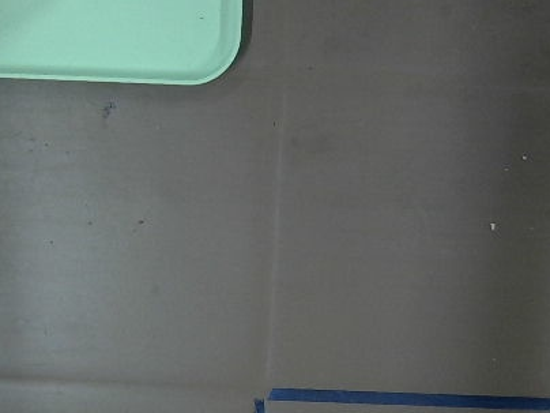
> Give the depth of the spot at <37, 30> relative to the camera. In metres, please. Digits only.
0.422
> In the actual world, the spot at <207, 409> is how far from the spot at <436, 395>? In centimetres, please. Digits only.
17.5
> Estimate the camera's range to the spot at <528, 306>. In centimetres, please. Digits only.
47.7
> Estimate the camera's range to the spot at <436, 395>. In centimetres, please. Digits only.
48.6
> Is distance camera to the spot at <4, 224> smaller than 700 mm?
yes
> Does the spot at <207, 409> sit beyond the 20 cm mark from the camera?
yes
